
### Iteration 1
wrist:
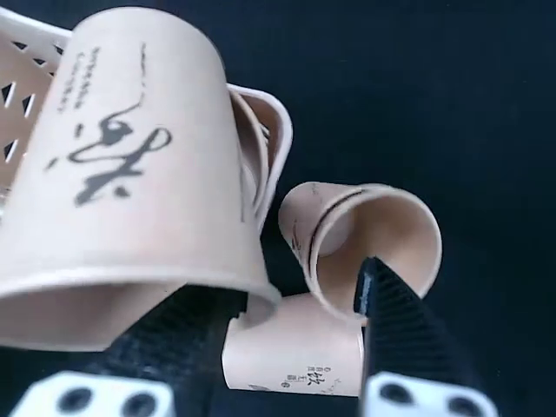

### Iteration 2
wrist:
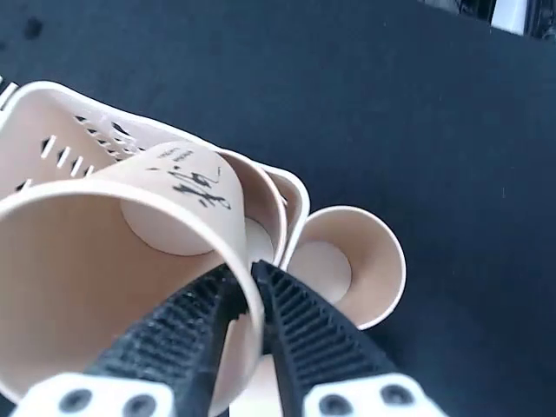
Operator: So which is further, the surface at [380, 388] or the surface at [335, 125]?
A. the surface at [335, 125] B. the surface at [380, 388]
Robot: A. the surface at [335, 125]
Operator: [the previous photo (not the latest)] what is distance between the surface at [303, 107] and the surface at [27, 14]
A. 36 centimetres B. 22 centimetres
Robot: B. 22 centimetres

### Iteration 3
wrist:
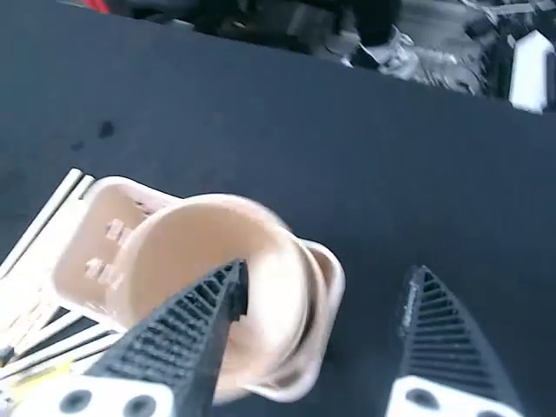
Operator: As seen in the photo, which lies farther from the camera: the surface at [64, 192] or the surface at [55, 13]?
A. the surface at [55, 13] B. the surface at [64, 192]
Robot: A. the surface at [55, 13]
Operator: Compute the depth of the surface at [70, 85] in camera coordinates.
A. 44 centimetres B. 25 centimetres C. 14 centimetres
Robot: A. 44 centimetres
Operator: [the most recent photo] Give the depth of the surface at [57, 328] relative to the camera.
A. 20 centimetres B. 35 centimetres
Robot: B. 35 centimetres
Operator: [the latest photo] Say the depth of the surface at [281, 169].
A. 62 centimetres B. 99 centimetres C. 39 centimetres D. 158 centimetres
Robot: C. 39 centimetres
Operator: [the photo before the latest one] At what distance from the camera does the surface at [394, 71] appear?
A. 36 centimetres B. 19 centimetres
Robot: A. 36 centimetres
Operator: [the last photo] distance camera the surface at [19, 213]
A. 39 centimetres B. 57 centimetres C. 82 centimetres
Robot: A. 39 centimetres
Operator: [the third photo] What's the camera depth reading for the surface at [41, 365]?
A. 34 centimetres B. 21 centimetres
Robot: A. 34 centimetres
